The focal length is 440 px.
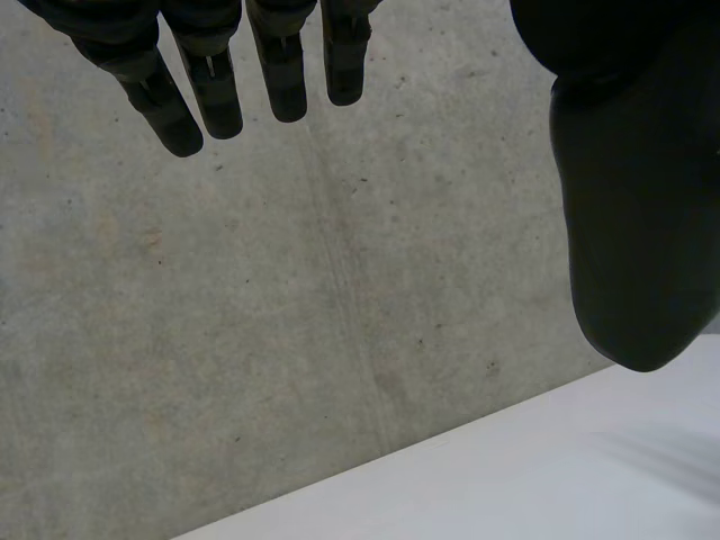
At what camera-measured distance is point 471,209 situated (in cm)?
74.3

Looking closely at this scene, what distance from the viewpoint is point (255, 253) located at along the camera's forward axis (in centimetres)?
65.1

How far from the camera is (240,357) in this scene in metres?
0.639

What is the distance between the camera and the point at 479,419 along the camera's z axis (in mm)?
726

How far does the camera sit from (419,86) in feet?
2.387

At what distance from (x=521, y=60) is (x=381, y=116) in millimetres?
290

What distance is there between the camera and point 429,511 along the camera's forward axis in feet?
1.650

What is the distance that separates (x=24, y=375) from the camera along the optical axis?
569mm

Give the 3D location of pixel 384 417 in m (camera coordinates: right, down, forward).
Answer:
(0.036, 0.226, 0.690)

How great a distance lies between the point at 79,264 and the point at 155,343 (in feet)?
0.479

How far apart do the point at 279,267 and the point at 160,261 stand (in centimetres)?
16.6

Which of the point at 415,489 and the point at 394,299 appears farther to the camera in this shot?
the point at 394,299

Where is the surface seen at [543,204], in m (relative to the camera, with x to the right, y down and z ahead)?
(0.324, -0.123, 0.779)

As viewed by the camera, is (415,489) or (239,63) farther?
(239,63)

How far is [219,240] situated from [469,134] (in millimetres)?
445

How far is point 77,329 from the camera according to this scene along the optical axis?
0.587 meters

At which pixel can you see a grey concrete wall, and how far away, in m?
[281, 336], 0.655 m
